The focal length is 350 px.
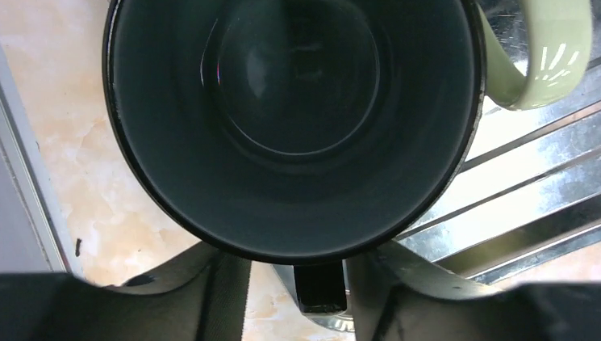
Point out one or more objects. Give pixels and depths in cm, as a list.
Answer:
- dark grey-green cup [290,106]: 12.5 cm

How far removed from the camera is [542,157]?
0.177 meters

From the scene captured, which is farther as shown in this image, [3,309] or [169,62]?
[169,62]

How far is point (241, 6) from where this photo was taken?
115mm

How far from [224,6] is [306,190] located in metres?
0.064

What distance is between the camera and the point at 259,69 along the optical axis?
4.86 inches

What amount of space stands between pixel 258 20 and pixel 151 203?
0.119 meters

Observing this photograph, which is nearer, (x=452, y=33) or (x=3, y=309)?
(x=3, y=309)

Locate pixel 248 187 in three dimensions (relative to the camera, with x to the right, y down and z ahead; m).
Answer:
(-0.015, 0.005, 0.104)

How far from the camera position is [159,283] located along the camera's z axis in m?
0.070

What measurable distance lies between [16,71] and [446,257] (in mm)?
242

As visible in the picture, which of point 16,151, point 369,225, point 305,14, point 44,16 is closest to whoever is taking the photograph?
point 369,225

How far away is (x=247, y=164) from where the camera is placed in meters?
0.113

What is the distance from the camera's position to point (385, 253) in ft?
0.307

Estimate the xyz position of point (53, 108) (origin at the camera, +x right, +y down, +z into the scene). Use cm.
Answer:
(-12.4, -3.1, 17.2)

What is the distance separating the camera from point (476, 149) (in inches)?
6.95

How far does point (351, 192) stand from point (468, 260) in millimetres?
133

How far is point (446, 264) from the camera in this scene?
196 mm
